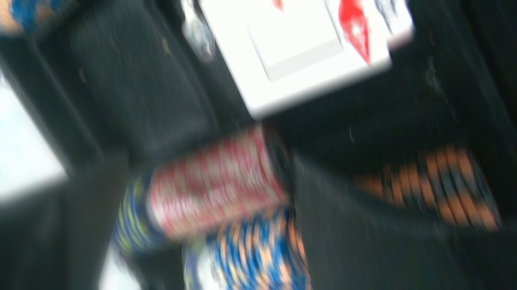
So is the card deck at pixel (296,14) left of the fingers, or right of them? Right.
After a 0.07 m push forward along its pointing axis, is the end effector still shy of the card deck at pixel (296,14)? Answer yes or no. No.
